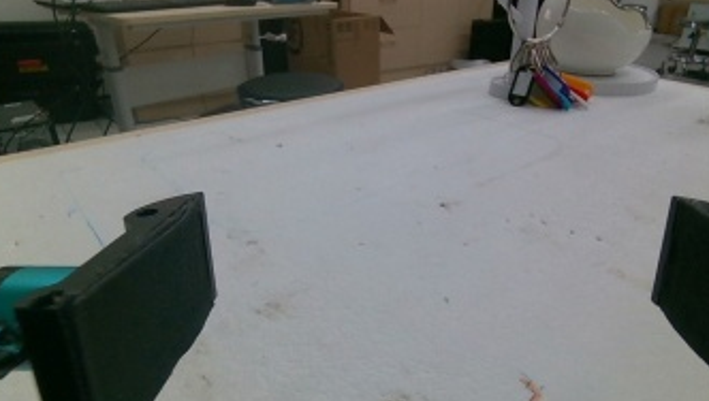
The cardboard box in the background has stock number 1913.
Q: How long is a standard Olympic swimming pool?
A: 50 metres
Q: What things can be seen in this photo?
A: A white tabletop, black gripper jaws, a ring with colourful tags, a glossy white bowl-like object, a dark round stool and cardboard boxes.
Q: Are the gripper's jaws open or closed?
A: Open
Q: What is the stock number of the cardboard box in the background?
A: 1913
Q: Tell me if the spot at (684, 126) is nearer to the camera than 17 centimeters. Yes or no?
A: No
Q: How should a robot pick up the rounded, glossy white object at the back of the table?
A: Grip it gently and keep it level, as it may be breakable.
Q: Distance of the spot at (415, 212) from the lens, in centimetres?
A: 27.8 centimeters
